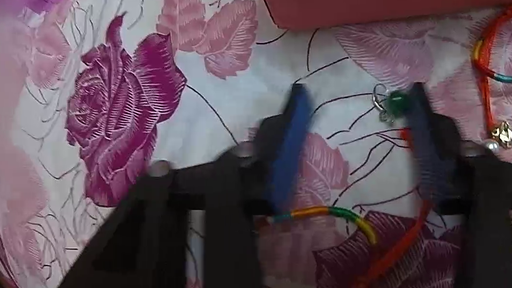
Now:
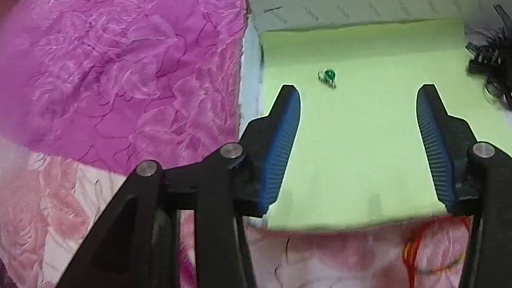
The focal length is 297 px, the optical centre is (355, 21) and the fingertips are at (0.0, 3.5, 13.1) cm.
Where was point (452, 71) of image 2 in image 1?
out of view
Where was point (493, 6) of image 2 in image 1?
out of view
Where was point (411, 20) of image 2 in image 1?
out of view
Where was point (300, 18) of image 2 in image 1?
out of view
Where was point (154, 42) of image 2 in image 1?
out of view
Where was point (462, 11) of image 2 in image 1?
out of view
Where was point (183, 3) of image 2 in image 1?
out of view
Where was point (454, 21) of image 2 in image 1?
out of view
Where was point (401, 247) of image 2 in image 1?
[470, 48]
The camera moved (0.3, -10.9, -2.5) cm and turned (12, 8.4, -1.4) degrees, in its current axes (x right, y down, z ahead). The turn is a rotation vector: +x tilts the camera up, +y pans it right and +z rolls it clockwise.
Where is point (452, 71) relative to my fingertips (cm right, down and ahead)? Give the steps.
Match in image 1: out of view, so can't triangulate
Depth by eye ≈ 25.6 cm
Right of the camera ≈ 8.8 cm
Down from the camera ≈ 4.5 cm
Offset = (right, down, depth) - fingertips = (8.8, 4.5, 25.6) - (0.0, 3.5, 13.1) = (8.8, 1.0, 12.5) cm
If I closed now, would that point be between the fingertips? no
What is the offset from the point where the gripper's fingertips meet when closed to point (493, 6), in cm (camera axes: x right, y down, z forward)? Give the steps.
Match in image 1: out of view, so can't triangulate
Depth by eye ≈ 26.2 cm
Right of the camera ≈ 13.2 cm
Down from the camera ≈ -1.4 cm
Offset = (right, down, depth) - fingertips = (13.2, -1.4, 26.2) - (0.0, 3.5, 13.1) = (13.2, -4.9, 13.1) cm
If I closed now, would that point be between the fingertips? no
